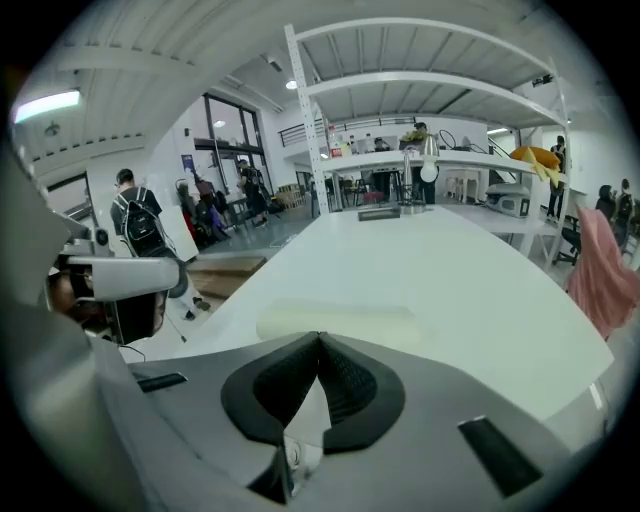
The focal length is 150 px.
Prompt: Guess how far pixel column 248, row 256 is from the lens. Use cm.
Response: 192.6 centimetres

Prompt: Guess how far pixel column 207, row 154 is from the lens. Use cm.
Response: 298.7 centimetres

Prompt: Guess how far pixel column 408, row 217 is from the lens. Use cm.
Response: 48.8 centimetres

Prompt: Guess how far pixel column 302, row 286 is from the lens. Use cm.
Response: 24.7 centimetres

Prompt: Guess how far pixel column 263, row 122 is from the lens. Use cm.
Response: 440.1 centimetres

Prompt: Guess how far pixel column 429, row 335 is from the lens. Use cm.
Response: 12.7 centimetres

